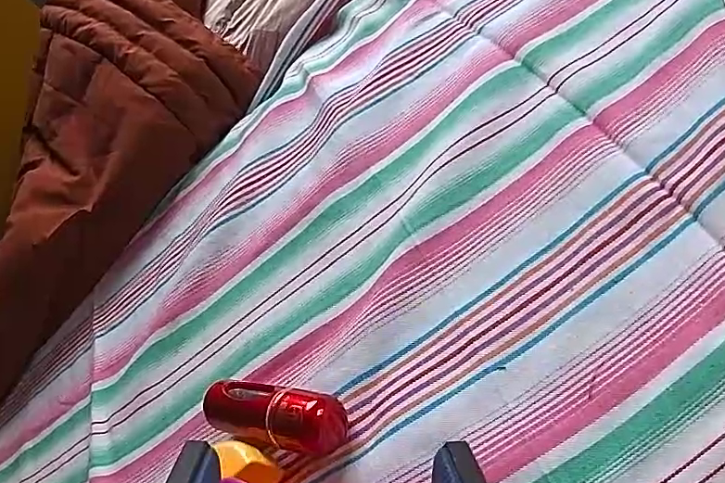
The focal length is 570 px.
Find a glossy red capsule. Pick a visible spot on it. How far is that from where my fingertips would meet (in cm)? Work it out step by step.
Where the fingertips would meet: pixel (329, 459), depth ≈ 12.9 cm
Glossy red capsule: pixel (278, 416), depth ≈ 22.4 cm
Ahead = object depth - fingertip depth = 22.4 - 12.9 = 9.5 cm
Right of the fingertips ≈ -1.9 cm
Down from the fingertips ≈ 0.9 cm
Distance = √(ahead² + right² + down²) = √(9.5² + (-1.9)² + 0.9²) = 9.7 cm
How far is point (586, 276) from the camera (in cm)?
19.7
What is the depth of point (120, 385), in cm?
33.5
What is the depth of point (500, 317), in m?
0.212
